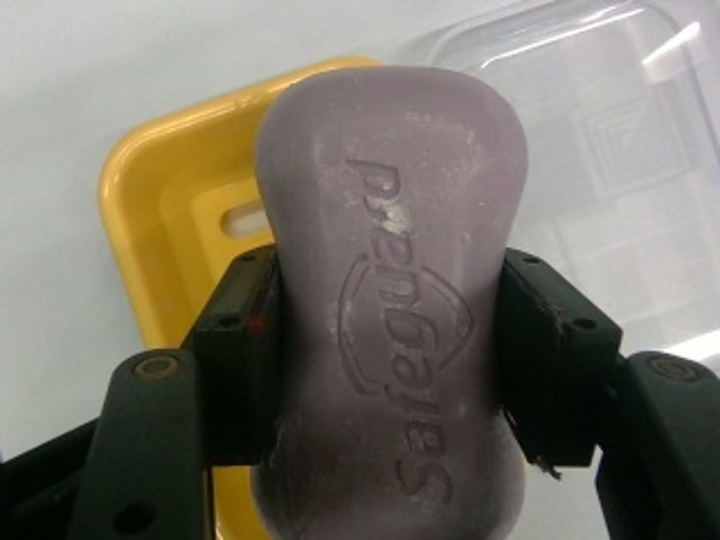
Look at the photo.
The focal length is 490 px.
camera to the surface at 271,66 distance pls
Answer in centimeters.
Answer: around 16.4 cm
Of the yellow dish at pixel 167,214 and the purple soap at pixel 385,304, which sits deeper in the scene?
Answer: the yellow dish
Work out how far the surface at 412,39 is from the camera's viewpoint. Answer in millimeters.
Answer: around 164 mm
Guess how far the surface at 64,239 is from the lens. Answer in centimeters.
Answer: around 16.5 cm
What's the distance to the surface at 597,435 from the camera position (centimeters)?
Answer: around 7.6 cm
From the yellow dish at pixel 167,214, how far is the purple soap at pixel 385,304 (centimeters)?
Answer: around 9.4 cm
